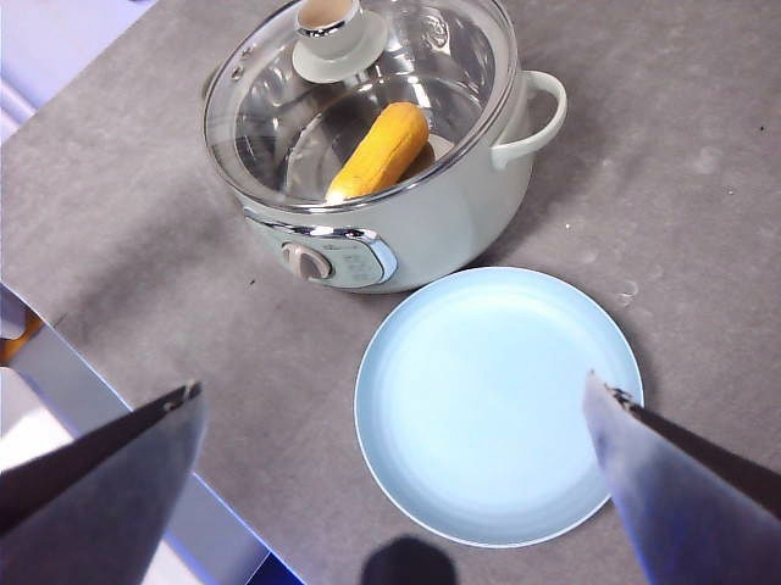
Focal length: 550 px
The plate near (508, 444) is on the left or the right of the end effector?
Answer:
right
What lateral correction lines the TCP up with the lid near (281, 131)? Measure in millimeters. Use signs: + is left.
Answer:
+104
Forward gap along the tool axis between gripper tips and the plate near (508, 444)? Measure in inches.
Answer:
8.1
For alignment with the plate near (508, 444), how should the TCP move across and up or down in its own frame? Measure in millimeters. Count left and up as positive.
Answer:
(-76, -168)
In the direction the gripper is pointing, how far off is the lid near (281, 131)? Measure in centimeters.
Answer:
39.0
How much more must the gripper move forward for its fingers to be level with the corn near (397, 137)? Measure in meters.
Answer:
0.340
